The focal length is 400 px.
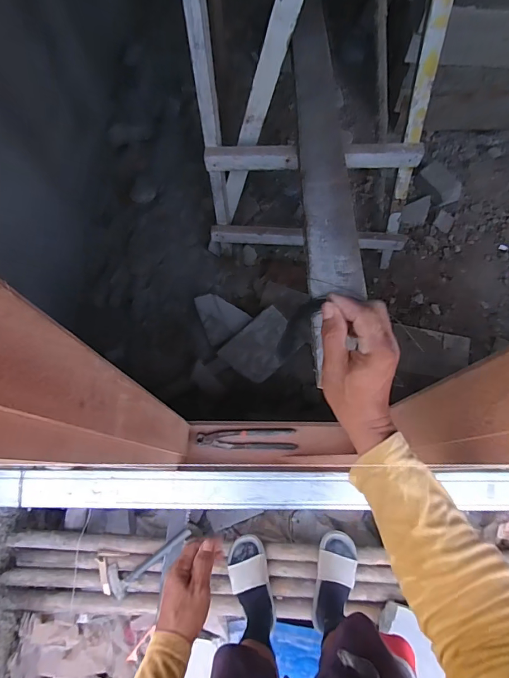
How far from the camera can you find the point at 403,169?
45.91 inches

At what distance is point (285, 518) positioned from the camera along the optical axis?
1326 millimetres

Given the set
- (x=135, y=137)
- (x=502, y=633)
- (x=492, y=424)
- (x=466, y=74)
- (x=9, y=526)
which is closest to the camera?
(x=502, y=633)

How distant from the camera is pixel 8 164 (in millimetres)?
1389

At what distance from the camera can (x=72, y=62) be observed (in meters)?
1.611

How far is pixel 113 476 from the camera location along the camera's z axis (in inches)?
30.86

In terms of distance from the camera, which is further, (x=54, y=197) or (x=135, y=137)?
(x=135, y=137)

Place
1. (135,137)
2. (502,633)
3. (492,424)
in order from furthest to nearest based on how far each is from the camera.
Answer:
(135,137)
(492,424)
(502,633)

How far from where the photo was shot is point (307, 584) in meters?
1.102

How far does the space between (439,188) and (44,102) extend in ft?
5.144

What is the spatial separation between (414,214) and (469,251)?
10.79 inches

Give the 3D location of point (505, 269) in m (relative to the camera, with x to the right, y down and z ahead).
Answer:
(1.029, -0.282, 1.635)

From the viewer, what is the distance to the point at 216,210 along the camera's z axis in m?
1.346

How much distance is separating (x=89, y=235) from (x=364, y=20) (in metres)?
1.648

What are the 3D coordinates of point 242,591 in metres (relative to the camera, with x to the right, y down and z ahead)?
(-0.034, 0.696, 1.060)

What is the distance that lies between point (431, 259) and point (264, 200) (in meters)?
0.743

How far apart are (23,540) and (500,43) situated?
2261mm

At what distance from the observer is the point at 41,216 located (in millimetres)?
1540

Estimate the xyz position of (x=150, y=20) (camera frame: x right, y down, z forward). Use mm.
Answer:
(-449, -1371, 1779)

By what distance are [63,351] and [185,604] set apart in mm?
326

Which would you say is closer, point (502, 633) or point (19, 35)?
point (502, 633)

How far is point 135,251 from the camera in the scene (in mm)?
1665

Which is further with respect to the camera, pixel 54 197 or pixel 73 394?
pixel 54 197
